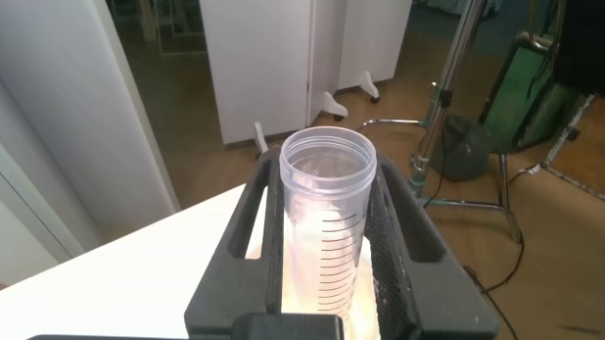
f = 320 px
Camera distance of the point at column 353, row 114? 1.72 m
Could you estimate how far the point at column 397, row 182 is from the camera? 0.11 m
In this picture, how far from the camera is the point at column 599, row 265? 1.08 m
